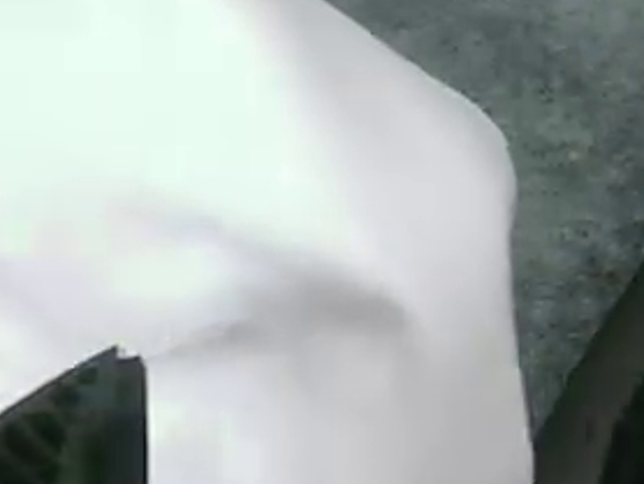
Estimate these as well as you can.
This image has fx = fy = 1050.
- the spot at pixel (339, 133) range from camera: 0.190 m
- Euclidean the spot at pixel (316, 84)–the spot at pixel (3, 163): 0.063 m
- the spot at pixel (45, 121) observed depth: 0.200 m
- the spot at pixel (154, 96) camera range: 0.196 m
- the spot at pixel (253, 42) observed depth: 0.189 m
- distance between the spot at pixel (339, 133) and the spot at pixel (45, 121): 0.058 m
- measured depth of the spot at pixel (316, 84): 0.190 m
